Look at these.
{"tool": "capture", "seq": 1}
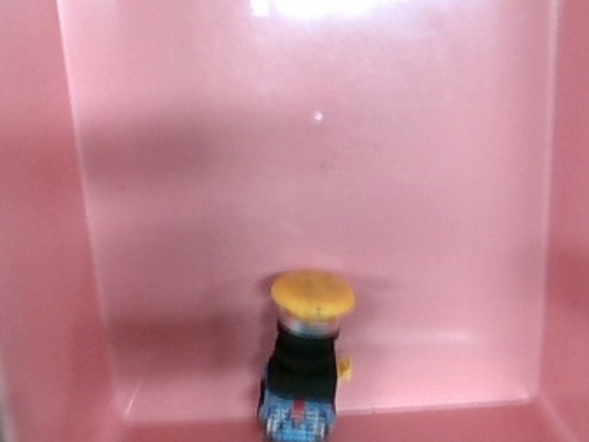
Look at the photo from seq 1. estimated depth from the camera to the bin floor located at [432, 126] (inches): 12.2
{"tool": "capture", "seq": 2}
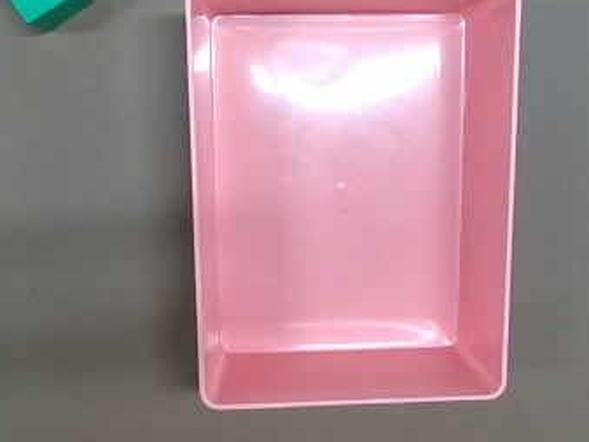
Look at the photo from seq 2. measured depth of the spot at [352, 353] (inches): 24.0
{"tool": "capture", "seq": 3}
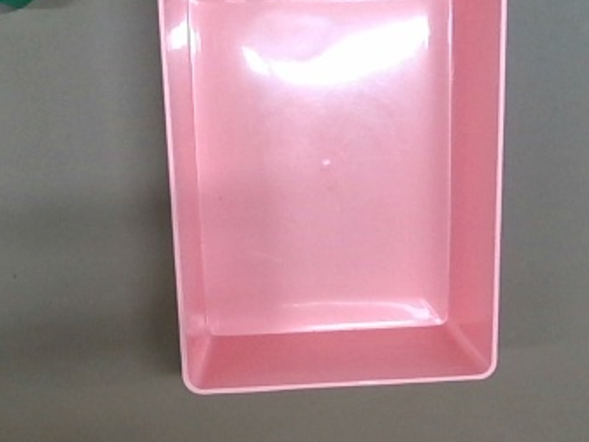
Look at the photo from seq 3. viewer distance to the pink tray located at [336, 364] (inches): 21.4
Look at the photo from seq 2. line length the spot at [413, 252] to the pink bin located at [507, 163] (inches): 5.3
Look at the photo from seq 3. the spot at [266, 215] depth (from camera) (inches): 23.1
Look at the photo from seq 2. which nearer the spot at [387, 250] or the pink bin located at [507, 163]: pink bin located at [507, 163]
